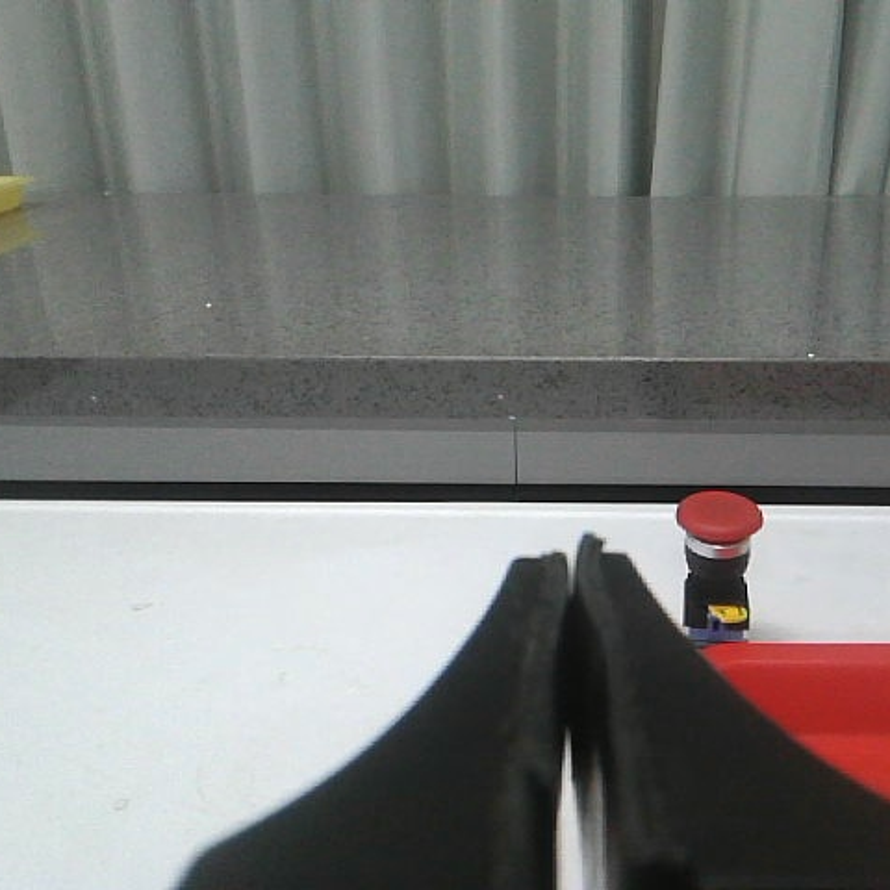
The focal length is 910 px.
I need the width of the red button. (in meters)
The real width of the red button is roughly 0.037 metres.
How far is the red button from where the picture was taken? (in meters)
Judging by eye, the red button is 0.398 metres from the camera.
